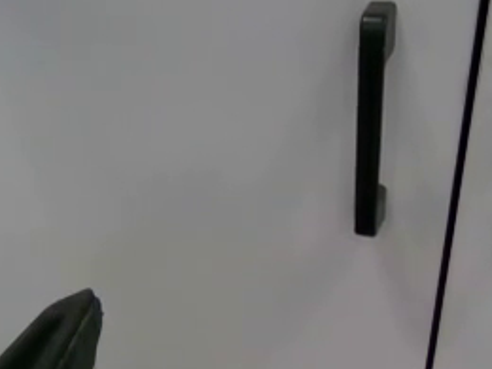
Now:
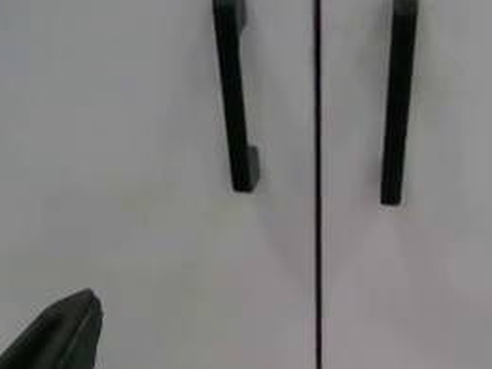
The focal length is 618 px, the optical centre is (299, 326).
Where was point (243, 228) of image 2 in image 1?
[359, 269]
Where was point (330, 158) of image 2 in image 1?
[469, 203]
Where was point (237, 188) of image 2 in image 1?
[359, 230]
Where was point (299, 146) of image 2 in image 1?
[435, 187]
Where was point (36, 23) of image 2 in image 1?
[162, 36]
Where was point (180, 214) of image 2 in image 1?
[291, 247]
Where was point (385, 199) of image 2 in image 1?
out of view
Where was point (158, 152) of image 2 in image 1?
[275, 180]
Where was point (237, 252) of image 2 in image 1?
[348, 293]
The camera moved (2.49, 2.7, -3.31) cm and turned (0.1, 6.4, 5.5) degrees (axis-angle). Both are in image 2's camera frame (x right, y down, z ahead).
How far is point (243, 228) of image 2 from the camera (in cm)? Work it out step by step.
Match in image 1: (359, 269)
Lens distortion: small
With the camera's turn undone = (359, 269) rotated by (-0.1, -6.4, -5.5) degrees = (284, 268)
Disparity in x = 284 − 243 = 41 px
Pixels from centre = 284 − 299 = -15 px
Depth = (focal length × move right − pixels from centre × move ahead) ÷ disparity = (618 × 2.49 − (-15) × (-3.31)) ÷ 41 = (1538.82 − 49.65) ÷ 41 = 1489.17 ÷ 41 = 36.3 cm
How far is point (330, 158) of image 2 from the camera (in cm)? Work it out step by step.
Match in image 1: (469, 203)
Lens distortion: small
With the camera's turn undone = (469, 203) rotated by (-0.1, -6.4, -5.5) degrees = (385, 195)
Disparity in x = 385 − 330 = 55 px
Pixels from centre = 385 − 299 = 86 px
Depth = (focal length × move right − pixels from centre × move ahead) ÷ disparity = (618 × 2.49 − 86 × (-3.31)) ÷ 55 = (1538.82 − (-284.66)) ÷ 55 = 1823.48 ÷ 55 = 33.2 cm
